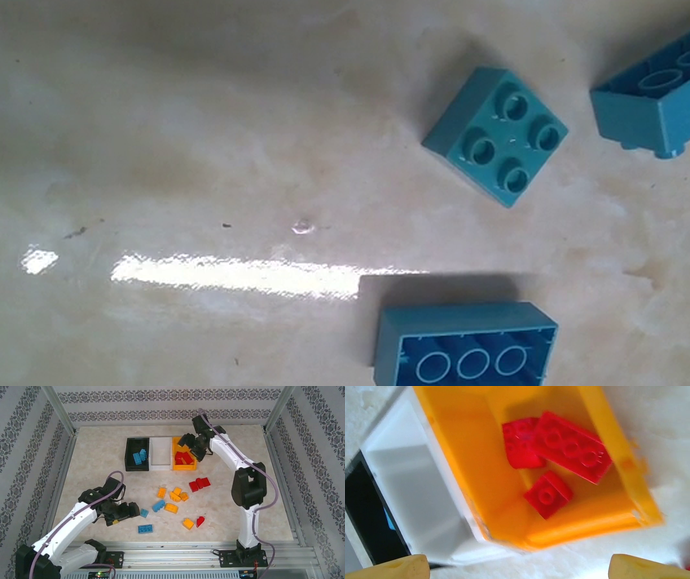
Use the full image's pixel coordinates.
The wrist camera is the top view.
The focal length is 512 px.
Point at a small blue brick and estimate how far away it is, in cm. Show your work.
Pixel: (496, 134)
Edges: (454, 99), (542, 165)
Span in the image = sqrt((542 - 454)^2 + (165 - 99)^2) = 110 px
True span ≈ 3.6 cm
Distance from the camera = focal length * true span / span in the image = 512 * 3.6 / 110 = 16.8 cm
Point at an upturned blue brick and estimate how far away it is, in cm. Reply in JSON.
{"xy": [465, 355], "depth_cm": 18.3}
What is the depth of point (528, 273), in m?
0.206
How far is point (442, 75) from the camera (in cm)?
16.3
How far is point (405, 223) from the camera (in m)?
0.181
